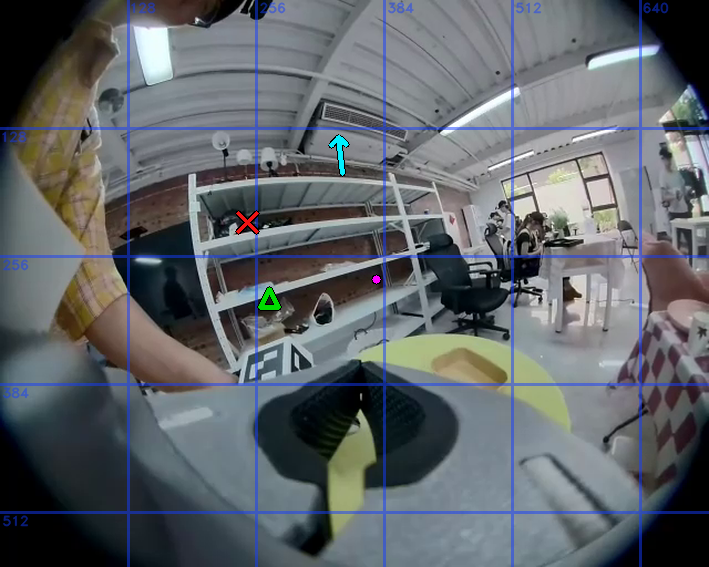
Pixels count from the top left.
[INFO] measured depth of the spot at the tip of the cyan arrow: 1.67 m
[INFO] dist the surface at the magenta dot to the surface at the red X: 1.79 m
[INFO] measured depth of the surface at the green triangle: 1.70 m
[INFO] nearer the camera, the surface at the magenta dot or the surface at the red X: the surface at the red X
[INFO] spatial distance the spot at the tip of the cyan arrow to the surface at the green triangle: 2.06 m
